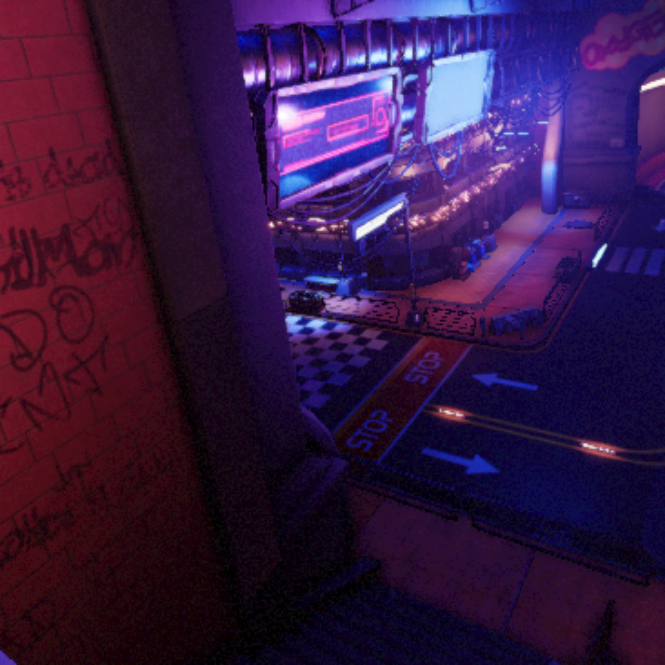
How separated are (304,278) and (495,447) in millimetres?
19158

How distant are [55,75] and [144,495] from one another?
672 centimetres

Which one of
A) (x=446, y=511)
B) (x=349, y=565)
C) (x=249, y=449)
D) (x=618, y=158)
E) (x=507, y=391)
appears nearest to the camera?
(x=249, y=449)

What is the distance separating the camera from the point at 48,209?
786 centimetres

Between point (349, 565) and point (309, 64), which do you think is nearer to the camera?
point (309, 64)

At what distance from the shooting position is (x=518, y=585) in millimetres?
16825

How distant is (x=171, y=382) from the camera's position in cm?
1027

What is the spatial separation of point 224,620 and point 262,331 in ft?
19.1

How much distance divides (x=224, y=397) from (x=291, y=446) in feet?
14.8

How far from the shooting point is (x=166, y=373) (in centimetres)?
1013

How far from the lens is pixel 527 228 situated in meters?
43.4

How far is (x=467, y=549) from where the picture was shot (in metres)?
18.1

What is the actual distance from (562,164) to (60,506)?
1850 inches

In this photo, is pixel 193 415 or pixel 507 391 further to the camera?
pixel 507 391

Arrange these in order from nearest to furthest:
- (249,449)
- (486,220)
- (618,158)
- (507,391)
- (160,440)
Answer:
1. (160,440)
2. (249,449)
3. (507,391)
4. (486,220)
5. (618,158)

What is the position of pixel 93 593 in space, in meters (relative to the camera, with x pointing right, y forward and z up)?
(-3.69, 9.73, -3.95)

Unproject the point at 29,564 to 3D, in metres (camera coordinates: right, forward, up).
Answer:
(-4.21, 8.71, -3.15)

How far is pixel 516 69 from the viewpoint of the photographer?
103 ft

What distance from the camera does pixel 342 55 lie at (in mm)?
16377

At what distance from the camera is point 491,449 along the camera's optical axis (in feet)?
72.6

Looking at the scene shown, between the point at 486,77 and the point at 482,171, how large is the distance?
51.1 feet

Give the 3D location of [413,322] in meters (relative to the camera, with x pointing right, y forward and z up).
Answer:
(4.36, 31.22, 0.72)

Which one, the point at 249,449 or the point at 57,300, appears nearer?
the point at 57,300
